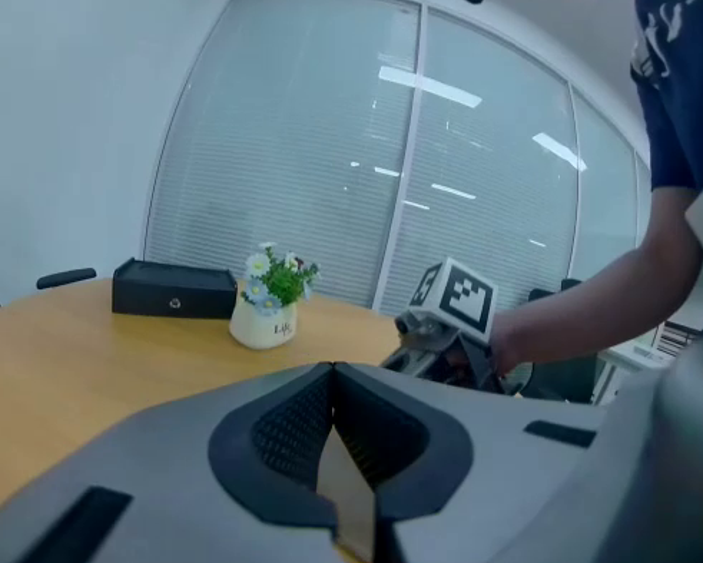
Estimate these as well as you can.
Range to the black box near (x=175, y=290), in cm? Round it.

33 centimetres

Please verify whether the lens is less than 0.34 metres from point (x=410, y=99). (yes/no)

No

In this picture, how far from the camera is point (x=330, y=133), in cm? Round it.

76 centimetres

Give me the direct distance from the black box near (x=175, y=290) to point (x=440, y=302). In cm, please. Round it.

43 centimetres

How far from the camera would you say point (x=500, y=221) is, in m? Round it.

0.87 metres

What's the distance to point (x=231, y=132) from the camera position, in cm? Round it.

72 centimetres

